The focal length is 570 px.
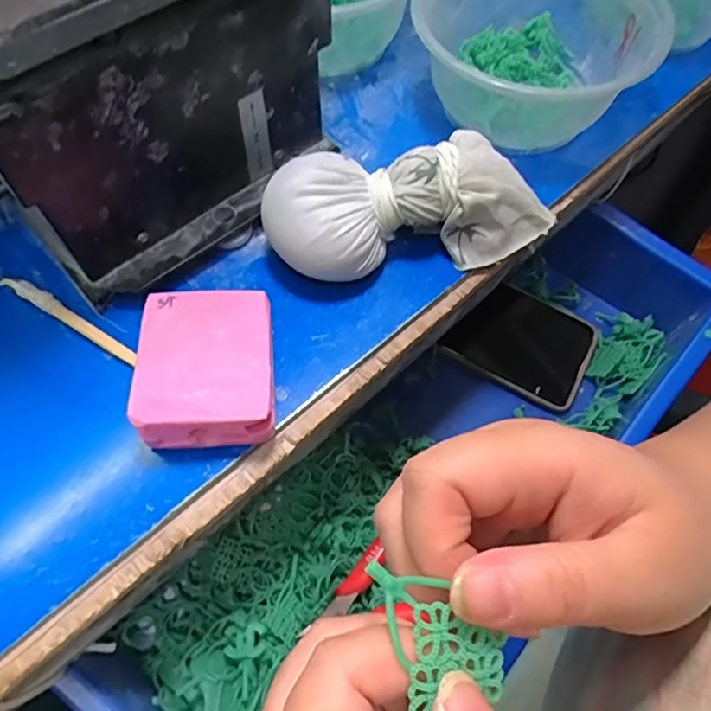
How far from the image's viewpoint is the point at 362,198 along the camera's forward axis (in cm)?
27.0

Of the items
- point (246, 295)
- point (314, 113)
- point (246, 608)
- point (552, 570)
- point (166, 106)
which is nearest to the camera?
point (552, 570)

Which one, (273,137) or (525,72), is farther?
(525,72)

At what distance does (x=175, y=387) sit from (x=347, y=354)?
0.273 feet

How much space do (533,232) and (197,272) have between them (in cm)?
17.9

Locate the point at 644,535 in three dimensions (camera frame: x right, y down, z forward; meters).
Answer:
(0.074, 0.046, 0.145)

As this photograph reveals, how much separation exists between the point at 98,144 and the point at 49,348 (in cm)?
10.9

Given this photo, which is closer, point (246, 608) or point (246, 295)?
point (246, 295)

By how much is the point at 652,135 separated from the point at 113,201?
0.320 metres

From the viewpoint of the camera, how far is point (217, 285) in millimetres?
297

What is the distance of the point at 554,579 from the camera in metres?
0.134

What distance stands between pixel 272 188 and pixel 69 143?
87 mm

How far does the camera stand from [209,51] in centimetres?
22.9

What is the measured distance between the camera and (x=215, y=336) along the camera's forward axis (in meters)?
0.257

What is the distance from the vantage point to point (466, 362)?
1.373 ft

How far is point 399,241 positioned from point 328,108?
0.370 ft

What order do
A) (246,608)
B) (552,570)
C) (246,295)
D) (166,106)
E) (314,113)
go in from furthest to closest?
1. (246,608)
2. (314,113)
3. (246,295)
4. (166,106)
5. (552,570)

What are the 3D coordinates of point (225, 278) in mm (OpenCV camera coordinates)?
(-68, -40, 298)

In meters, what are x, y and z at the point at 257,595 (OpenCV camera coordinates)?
(-0.059, 0.145, 0.343)

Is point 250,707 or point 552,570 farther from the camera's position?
point 250,707

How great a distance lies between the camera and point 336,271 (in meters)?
0.275

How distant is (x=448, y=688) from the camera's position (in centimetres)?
13.0

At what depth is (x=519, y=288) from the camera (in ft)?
1.449
